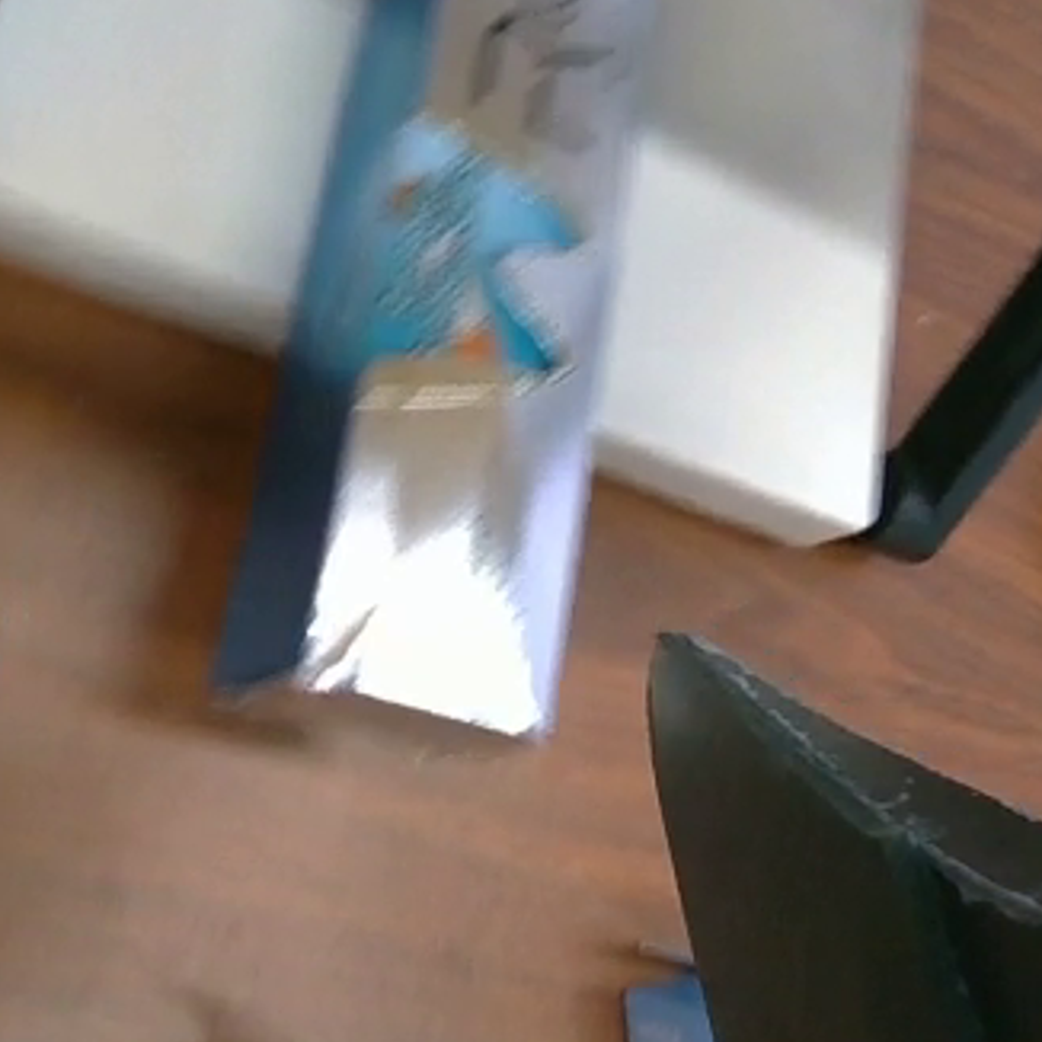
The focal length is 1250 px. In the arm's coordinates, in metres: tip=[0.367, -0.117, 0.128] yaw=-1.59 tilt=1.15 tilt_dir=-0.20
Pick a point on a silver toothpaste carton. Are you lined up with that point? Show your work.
Silver toothpaste carton: pixel (423, 484)
Going straight down, the gripper lands at: (106, 725)
Gap right in the image ≈ 0.035 m
Gap up in the image ≈ 0.037 m
Image right, in the arm's axes = (cos(yaw), sin(yaw)) = (cos(-1.59), sin(-1.59)) = (-0.019, -1.000)
Image up, in the arm's axes = (-sin(yaw), cos(yaw)) = (1.000, -0.019)
Move = gap right * image right + gap up * image up = 0.035 * (-0.019, -1.000) + 0.037 * (1.000, -0.019) = (0.036, -0.036) m
New position = tip + move = (0.367, -0.117) + (0.036, -0.036) = (0.403, -0.153) m
Distance to move = sqrt(0.036^2 + (-0.036)^2) = 0.051 m
Lined up (within 0.02 m)? 0.051 >= 0.02, so no
